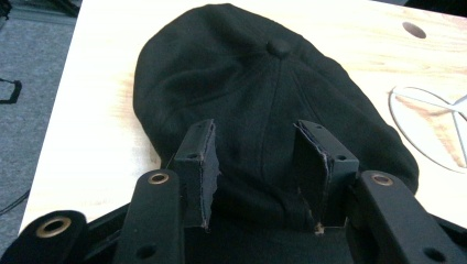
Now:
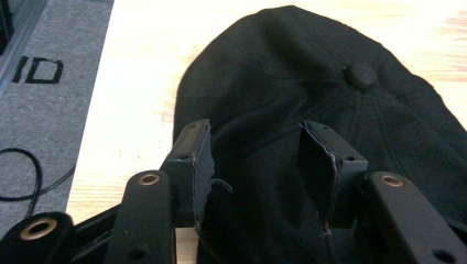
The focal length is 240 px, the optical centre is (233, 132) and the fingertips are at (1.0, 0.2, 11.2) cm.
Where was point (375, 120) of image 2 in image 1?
[291, 79]
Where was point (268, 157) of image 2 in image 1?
[213, 110]
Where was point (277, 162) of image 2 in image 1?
[220, 114]
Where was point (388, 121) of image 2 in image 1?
[302, 80]
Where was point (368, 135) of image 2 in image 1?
[287, 91]
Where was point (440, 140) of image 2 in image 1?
[346, 100]
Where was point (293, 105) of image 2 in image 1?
[231, 72]
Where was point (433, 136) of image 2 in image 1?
[340, 96]
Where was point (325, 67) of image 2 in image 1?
[253, 43]
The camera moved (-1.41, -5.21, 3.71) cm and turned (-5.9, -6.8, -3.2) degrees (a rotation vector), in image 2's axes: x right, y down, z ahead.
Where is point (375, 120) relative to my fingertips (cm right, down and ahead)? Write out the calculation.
In image 1: (291, 79)
Lens distortion: small
Corrected for the turn = (291, 79) rotated by (5.9, 6.8, 3.2) degrees = (328, 54)
Parallax in y = 54 - 120 = -66 px
Pixels from centre = 54 - 132 = -78 px
Depth = (focal length * move down - pixels from centre * move ahead) / parallax = (240 * (-5.21) - (-78) * 3.71) / (-66) = (-1250.4 - (-289.38)) / (-66) = -961.02 / (-66) = 14.6 cm
Right of the camera = (x - centre x) * depth / focal length = (375 - 233) * 14.6 / 240 = 8.6 cm
Down from the camera = (y - centre y) * depth / focal length = (120 - 132) * 14.6 / 240 = -0.7 cm
From the fingertips = (right, down, depth) - fingertips = (8.6, -0.7, 14.6) - (1.0, 0.2, 11.2) = (7.6, -0.9, 3.4) cm
Would closing now pinch that exact spot? no
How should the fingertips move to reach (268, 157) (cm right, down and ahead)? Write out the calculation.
In image 1: (213, 110)
Lens distortion: small
Corrected for the turn = (213, 110) rotated by (5.9, 6.8, 3.2) degrees = (243, 85)
Parallax in y = 85 - 157 = -72 px
Pixels from centre = 85 - 132 = -47 px
Depth = (focal length * move down - pixels from centre * move ahead) / parallax = (240 * (-5.21) - (-47) * 3.71) / (-72) = (-1250.4 - (-174.37)) / (-72) = -1076.03 / (-72) = 14.9 cm
Right of the camera = (x - centre x) * depth / focal length = (268 - 233) * 14.9 / 240 = 2.2 cm
Down from the camera = (y - centre y) * depth / focal length = (157 - 132) * 14.9 / 240 = 1.6 cm
From the fingertips = (right, down, depth) - fingertips = (2.2, 1.6, 14.9) - (1.0, 0.2, 11.2) = (1.2, 1.4, 3.7) cm
Would closing now pinch that exact spot? no
